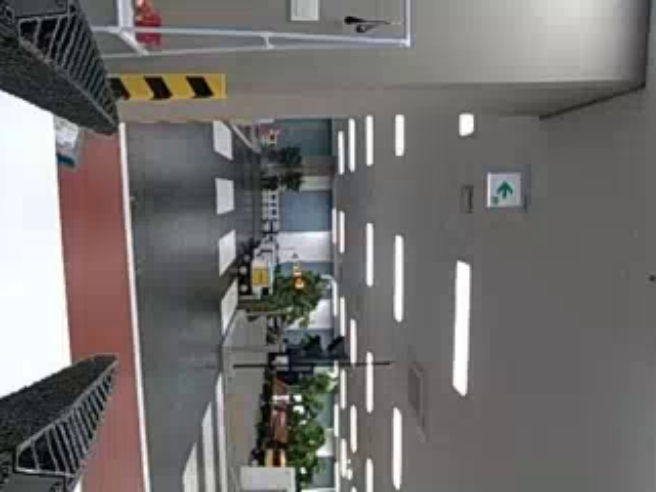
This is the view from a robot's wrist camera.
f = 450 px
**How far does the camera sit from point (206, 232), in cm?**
~562.0 centimeters

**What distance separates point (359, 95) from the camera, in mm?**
~2147 millimeters

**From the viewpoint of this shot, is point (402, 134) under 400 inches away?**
yes

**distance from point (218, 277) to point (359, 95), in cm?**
~482.1 centimeters

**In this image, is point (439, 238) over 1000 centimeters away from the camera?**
no

